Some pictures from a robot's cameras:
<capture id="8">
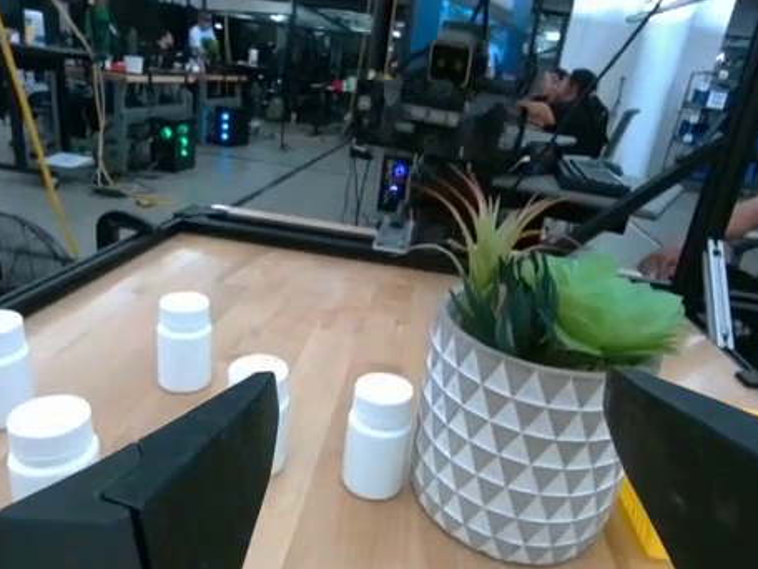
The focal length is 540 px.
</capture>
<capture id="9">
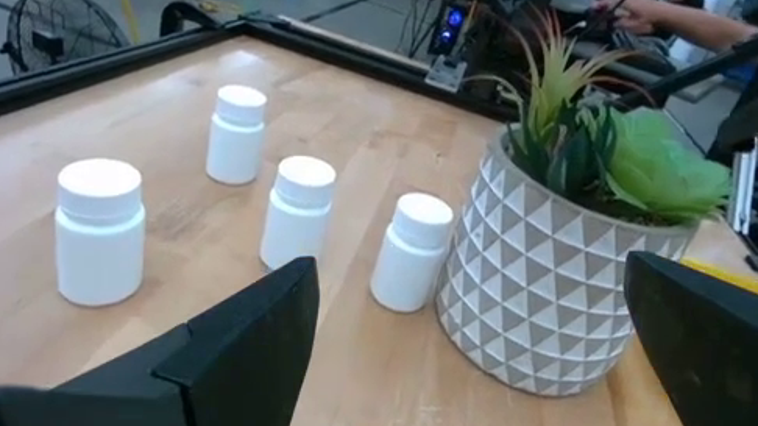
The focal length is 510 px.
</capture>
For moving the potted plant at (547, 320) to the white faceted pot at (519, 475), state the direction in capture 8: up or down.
Down.

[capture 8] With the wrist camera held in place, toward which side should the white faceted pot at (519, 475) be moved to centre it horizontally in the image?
Left.

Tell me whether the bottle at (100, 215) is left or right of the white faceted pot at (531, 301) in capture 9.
Left.

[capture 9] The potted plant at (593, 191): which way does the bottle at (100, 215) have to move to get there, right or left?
Right.

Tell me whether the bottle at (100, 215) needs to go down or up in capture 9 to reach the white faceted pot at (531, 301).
Down.

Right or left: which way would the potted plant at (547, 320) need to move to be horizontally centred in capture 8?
Left.

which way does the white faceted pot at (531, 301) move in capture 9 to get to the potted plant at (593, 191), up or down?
Up.

